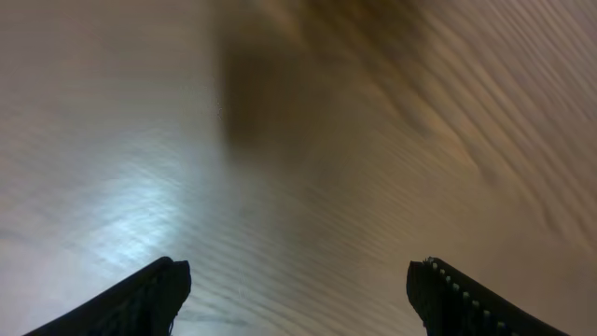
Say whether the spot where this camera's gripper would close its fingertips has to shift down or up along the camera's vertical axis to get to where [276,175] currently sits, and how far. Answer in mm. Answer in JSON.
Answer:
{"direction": "up", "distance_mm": 30}

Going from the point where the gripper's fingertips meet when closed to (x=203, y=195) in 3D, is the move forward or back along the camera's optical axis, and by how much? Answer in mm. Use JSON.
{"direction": "forward", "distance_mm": 97}

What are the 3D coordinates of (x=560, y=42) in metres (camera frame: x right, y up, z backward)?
(0.196, 0.096, -0.228)

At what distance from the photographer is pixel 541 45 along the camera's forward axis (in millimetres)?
225

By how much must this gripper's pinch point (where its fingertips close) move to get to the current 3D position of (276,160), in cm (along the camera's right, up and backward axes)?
(-1.5, 3.9, -10.3)

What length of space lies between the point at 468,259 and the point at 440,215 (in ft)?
0.17

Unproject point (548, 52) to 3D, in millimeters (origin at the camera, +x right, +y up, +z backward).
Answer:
(188, 88, -228)

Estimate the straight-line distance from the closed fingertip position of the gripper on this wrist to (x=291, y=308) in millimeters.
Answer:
147

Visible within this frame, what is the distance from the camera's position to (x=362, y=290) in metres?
0.24

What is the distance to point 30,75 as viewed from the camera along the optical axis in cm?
15.8

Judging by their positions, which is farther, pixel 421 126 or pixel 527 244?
pixel 527 244

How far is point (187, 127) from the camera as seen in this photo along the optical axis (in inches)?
7.14

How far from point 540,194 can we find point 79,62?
0.35 metres

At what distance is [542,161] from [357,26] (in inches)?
7.60

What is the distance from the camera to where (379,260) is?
233 millimetres

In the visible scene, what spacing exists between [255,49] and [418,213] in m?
0.17

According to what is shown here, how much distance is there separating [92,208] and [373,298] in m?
0.21

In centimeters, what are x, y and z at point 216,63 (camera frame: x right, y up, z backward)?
(-5.0, 6.2, -17.8)

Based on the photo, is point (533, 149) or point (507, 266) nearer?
point (533, 149)

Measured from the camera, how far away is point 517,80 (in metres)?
0.23

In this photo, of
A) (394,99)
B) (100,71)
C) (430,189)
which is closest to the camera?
(100,71)

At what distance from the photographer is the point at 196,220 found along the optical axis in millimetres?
195

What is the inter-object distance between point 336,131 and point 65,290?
0.648 ft

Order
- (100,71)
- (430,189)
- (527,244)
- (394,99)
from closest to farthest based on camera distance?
(100,71), (394,99), (430,189), (527,244)

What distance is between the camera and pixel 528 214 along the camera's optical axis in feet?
0.84

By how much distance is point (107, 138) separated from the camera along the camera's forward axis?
0.17 metres

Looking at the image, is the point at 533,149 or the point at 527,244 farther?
the point at 527,244
